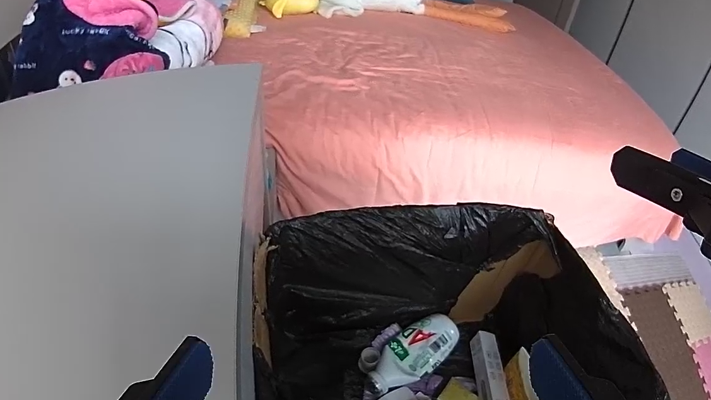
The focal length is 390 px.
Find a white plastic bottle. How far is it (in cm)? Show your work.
Location: (416, 347)
Edges: (399, 332), (427, 374)
Size in pixels = sqrt((427 - 399)**2 + (374 - 332)**2) = 50 px
Real size ~ 6.6 cm
Depth = focal length * real size / size in pixels = 390 * 6.6 / 50 = 51.5 cm
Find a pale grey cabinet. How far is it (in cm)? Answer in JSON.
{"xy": [88, 218], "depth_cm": 22.5}
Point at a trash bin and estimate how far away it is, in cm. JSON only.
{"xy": [593, 281], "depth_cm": 34.9}
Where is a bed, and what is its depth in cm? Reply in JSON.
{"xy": [435, 105], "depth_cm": 94.5}
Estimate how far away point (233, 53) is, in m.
0.985
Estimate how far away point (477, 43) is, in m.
1.294
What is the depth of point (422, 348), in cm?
48.1
